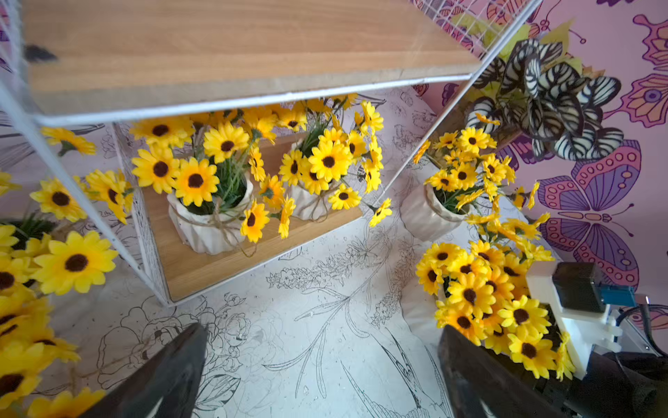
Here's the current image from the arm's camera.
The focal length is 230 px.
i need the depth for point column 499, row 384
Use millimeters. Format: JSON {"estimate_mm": 68}
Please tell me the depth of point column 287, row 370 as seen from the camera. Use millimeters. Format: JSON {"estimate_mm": 266}
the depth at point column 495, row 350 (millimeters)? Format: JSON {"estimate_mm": 226}
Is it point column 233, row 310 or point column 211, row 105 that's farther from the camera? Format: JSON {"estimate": "point column 233, row 310"}
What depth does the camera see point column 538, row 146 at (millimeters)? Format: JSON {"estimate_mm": 389}
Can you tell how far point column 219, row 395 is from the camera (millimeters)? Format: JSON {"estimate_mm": 237}
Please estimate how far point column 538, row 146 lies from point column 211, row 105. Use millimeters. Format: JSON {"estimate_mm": 500}
